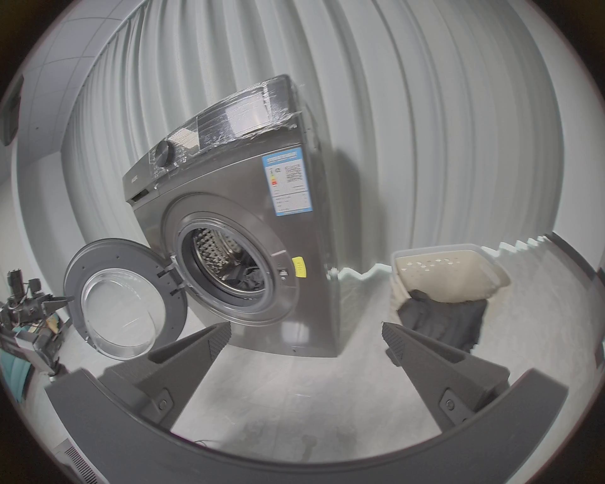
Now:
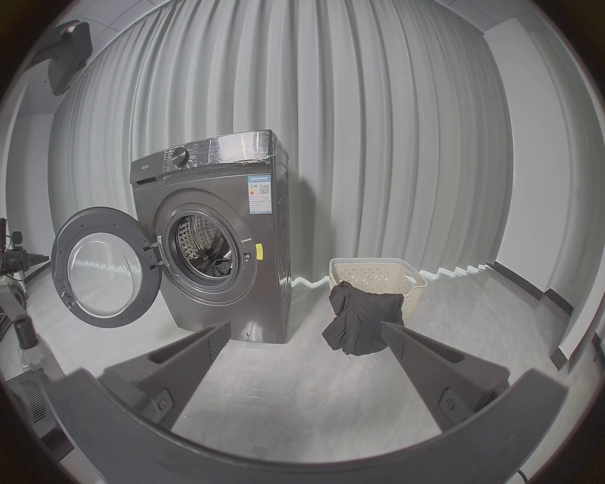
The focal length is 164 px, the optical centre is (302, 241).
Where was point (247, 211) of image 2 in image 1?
[272, 212]
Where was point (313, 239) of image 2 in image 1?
[359, 223]
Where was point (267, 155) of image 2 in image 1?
[287, 114]
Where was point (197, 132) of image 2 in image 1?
hidden
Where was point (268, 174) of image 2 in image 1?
[296, 146]
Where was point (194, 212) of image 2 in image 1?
[201, 224]
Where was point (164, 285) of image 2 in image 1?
[193, 307]
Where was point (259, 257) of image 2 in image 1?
[301, 275]
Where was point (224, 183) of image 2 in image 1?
[229, 175]
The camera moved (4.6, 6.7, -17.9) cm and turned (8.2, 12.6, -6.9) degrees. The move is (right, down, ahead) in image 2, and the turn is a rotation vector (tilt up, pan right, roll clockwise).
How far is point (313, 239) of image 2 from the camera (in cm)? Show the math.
Match in image 1: (359, 223)
Lens distortion: small
Corrected for the turn = (359, 223) rotated by (-8.2, -12.6, 6.9) degrees = (321, 251)
Shift in y = 251 - 239 = 12 px
Pixels from centre = 251 - 241 = 10 px
Depth = (focal length * move down - pixels from centre * move ahead) / shift = (164 * 6.7 - 10 * (-17.9)) / 12 = (1098.8 - (-179)) / 12 = 1277.8 / 12 = 106.5 cm
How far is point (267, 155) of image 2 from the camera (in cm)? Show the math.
Match in image 1: (287, 114)
Lens distortion: too large to triangulate
Depth by eye: about 40.7 cm
